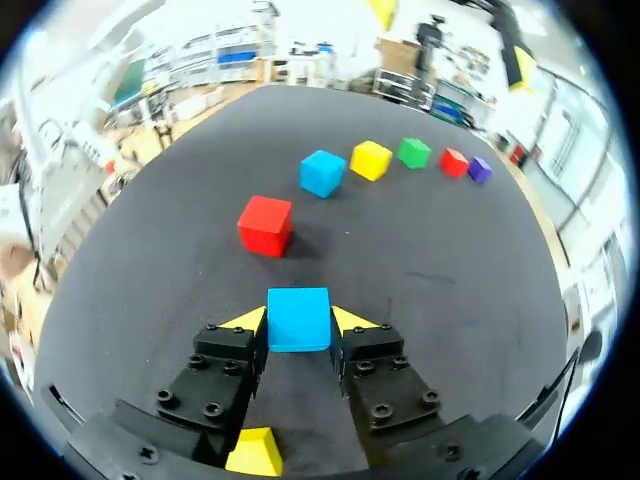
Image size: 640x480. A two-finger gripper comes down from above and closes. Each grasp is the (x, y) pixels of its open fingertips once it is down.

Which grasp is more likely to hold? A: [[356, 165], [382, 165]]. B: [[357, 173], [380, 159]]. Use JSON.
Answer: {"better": "B", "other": "too_narrow"}

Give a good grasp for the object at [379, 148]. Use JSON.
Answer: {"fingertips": [[344, 164], [392, 166]]}

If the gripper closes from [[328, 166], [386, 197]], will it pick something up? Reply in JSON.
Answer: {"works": false, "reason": "slips"}

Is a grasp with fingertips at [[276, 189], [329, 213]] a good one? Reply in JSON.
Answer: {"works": false, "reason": "misses"}

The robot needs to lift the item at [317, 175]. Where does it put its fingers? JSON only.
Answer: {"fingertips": [[297, 170], [346, 191]]}

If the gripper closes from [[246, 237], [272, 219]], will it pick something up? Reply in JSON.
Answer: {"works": false, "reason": "too_narrow"}

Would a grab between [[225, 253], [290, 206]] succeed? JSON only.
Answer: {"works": true}

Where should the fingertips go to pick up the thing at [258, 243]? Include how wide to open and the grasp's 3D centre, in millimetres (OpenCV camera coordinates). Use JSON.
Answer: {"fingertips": [[236, 226], [301, 241]], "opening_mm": 53, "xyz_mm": [-29, 1, 161]}

